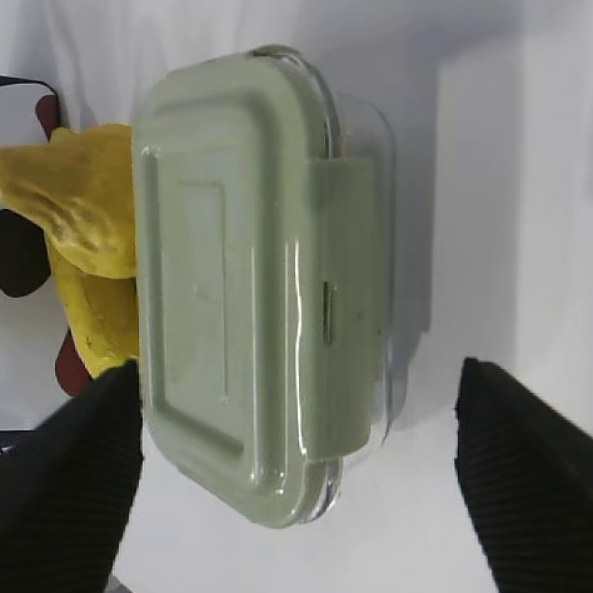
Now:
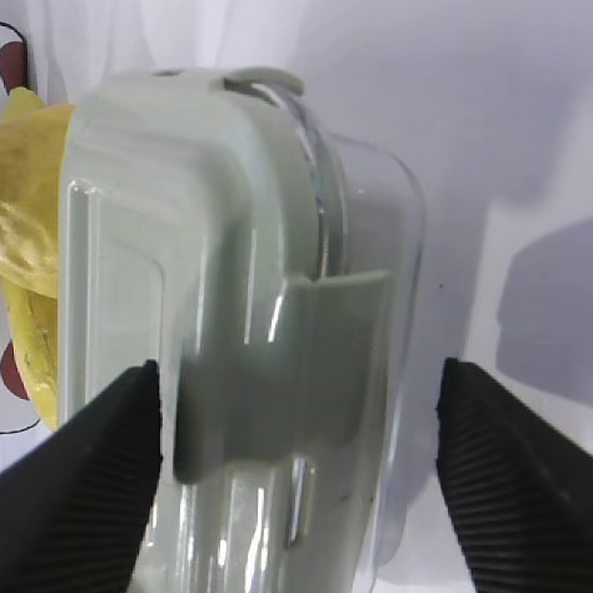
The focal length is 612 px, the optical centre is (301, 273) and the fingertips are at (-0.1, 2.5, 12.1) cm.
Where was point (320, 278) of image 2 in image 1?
[329, 158]
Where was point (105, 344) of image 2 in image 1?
[180, 258]
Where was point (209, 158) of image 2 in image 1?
[250, 97]
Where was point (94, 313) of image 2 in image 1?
[169, 240]
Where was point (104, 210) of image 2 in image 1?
[171, 163]
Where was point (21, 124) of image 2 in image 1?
[81, 138]
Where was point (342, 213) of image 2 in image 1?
[338, 122]
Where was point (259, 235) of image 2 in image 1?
[288, 139]
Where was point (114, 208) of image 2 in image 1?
[179, 157]
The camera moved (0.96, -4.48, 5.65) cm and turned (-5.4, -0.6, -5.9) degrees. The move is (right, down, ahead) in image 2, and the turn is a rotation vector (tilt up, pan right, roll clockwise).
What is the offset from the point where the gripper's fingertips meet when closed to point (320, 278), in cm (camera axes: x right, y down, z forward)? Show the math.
Same point in image 1: (329, 158)
Lens distortion: small
Corrected for the turn = (329, 158) rotated by (5.4, 0.6, 5.9) degrees = (351, 101)
Parallax in y = 101 − 278 = -177 px
Pixels from centre = 101 − 273 = -172 px
Depth = (focal length × move down − pixels from centre × move ahead) ÷ parallax = (612 × (-4.48) − (-172) × 5.65) ÷ (-177) = (-2741.76 − (-971.8)) ÷ (-177) = -1769.96 ÷ (-177) = 10.0 cm
Right of the camera = (x − centre x) × depth ÷ focal length = (320 − 301) × 10.0 ÷ 612 = 0.3 cm
Down from the camera = (y − centre y) × depth ÷ focal length = (278 − 273) × 10.0 ÷ 612 = 0.1 cm
Offset = (right, down, depth) − fingertips = (0.3, 0.1, 10.0) − (-0.1, 2.5, 12.1) = (0.4, -2.4, -2.1) cm
Between the fingers? no
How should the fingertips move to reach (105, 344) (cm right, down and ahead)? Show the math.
Same point in image 1: (180, 258)
Lens distortion: small
Corrected for the turn = (180, 258) rotated by (5.4, 0.6, 5.9) degrees = (191, 188)
Parallax in y = 188 − 344 = -156 px
Pixels from centre = 188 − 273 = -85 px
Depth = (focal length × move down − pixels from centre × move ahead) ÷ parallax = (612 × (-4.48) − (-85) × 5.65) ÷ (-156) = (-2741.76 − (-480.25)) ÷ (-156) = -2261.51 ÷ (-156) = 14.5 cm
Right of the camera = (x − centre x) × depth ÷ focal length = (105 − 301) × 14.5 ÷ 612 = -4.6 cm
Down from the camera = (y − centre y) × depth ÷ focal length = (344 − 273) × 14.5 ÷ 612 = 1.7 cm
Offset = (right, down, depth) − fingertips = (-4.6, 1.7, 14.5) − (-0.1, 2.5, 12.1) = (-4.5, -0.8, 2.4) cm
Between the fingers? no
